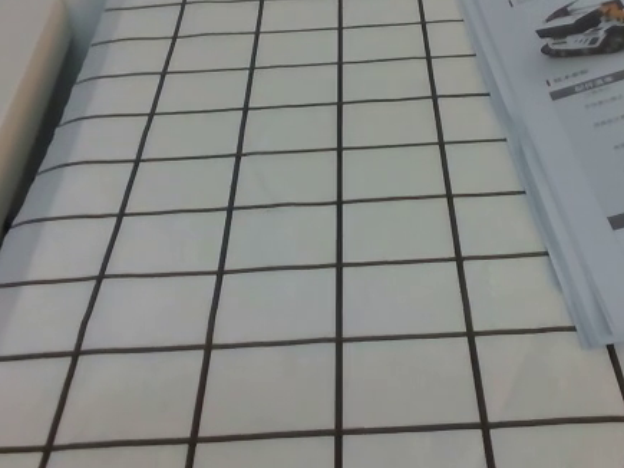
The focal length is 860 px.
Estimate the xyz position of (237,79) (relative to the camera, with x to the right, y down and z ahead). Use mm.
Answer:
(-41, -86, 480)

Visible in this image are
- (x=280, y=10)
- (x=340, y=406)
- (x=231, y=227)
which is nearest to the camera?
(x=340, y=406)

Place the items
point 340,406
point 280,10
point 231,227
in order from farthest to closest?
point 280,10 > point 231,227 > point 340,406

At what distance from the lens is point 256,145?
16.92 inches

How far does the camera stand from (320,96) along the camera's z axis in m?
0.46

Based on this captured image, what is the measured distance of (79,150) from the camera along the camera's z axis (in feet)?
1.46

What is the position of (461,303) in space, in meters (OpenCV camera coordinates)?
(0.058, 0.027, 0.335)

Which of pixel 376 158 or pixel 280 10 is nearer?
pixel 376 158

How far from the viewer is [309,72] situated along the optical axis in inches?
18.78

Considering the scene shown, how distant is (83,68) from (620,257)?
32.2 centimetres

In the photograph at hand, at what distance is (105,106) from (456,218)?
0.21m

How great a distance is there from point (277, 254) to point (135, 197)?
8.3cm

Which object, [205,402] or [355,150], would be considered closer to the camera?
[205,402]

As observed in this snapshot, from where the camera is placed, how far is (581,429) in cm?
28.7

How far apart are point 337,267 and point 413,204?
5.0 centimetres

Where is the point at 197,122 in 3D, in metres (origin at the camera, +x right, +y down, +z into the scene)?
(-0.059, -0.058, 0.451)

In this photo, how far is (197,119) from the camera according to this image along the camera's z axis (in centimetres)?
45.3

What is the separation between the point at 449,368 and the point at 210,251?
4.69 inches

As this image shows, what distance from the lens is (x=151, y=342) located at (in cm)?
34.0

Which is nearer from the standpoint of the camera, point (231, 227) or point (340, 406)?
point (340, 406)

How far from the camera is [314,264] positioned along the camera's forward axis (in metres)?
0.36

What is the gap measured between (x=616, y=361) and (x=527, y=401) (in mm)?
37

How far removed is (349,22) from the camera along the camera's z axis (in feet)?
1.69
